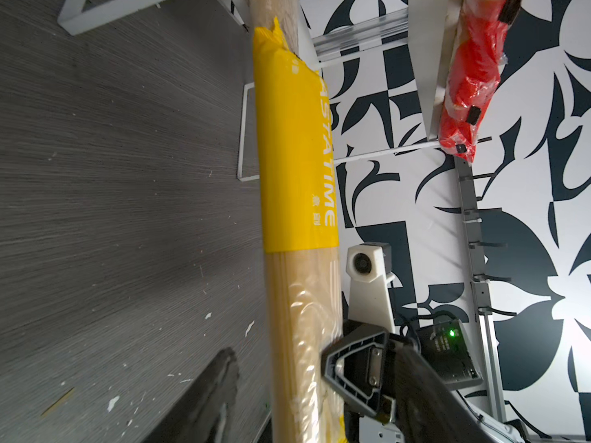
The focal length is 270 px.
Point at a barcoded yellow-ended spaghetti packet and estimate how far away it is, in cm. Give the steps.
Location: (292, 96)
Edge pixels: (290, 51), (302, 249)
Span in the image = sqrt((302 - 290)^2 + (249 - 51)^2) = 198 px
True span: about 13.5 cm
Distance from the camera = focal length * true span / span in the image = 270 * 13.5 / 198 = 18.4 cm
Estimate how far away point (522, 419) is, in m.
0.674
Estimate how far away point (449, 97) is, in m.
0.270
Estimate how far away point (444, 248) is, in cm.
70.4
